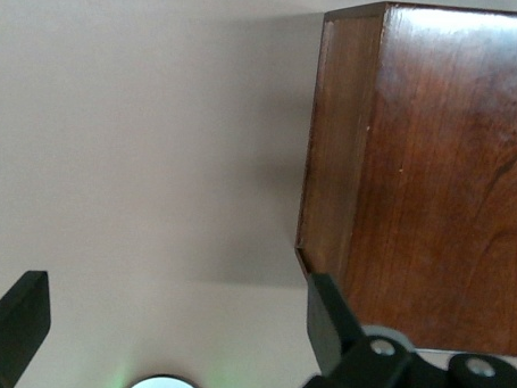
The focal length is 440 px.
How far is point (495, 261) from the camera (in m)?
0.433
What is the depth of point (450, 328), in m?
0.449
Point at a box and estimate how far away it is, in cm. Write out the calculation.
Pixel: (452, 182)
Opposite edges: (426, 346), (456, 9)
Apparent span = sqrt((456 - 426)^2 + (346 - 9)^2) = 338 px
Physical span ≈ 33.8 cm
Distance = focal length * physical span / apparent span = 440 * 33.8 / 338 = 44.0 cm
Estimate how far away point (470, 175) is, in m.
0.414
